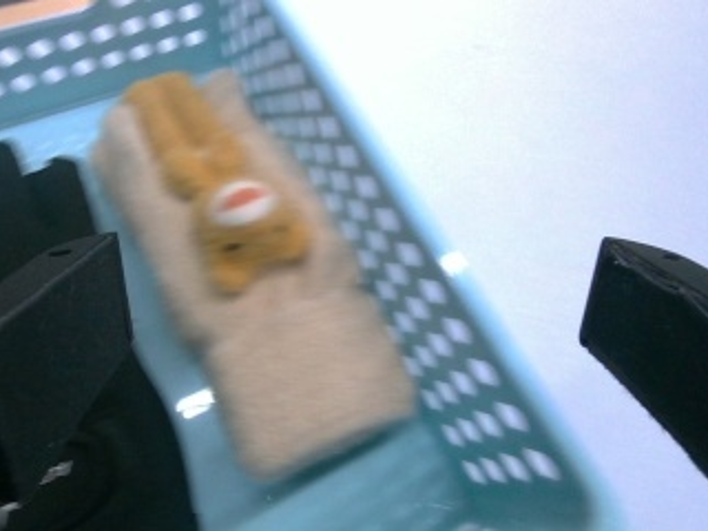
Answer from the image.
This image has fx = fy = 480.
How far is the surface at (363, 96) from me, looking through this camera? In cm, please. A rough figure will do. 29 centimeters
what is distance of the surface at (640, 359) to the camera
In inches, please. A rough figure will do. 3 inches
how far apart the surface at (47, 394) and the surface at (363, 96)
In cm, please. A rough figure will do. 26 centimeters
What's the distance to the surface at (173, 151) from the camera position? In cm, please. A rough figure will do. 21 centimeters
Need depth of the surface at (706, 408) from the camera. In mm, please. 68 millimeters
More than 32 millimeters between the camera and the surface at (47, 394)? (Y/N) Y
